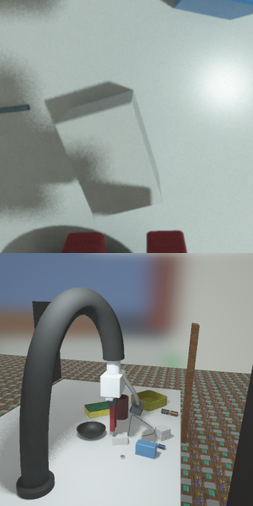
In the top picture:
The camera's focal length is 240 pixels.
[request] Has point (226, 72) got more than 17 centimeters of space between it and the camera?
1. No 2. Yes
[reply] 1.
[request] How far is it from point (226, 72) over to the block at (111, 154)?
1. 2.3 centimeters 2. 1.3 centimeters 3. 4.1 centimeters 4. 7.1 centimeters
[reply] 4.
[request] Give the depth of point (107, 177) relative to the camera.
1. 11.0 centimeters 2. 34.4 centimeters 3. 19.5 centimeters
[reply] 1.
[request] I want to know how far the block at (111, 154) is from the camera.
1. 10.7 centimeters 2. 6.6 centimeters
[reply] 1.
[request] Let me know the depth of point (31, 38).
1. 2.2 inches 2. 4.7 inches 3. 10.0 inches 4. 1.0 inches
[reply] 2.
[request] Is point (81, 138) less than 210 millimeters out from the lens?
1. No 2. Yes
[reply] 2.
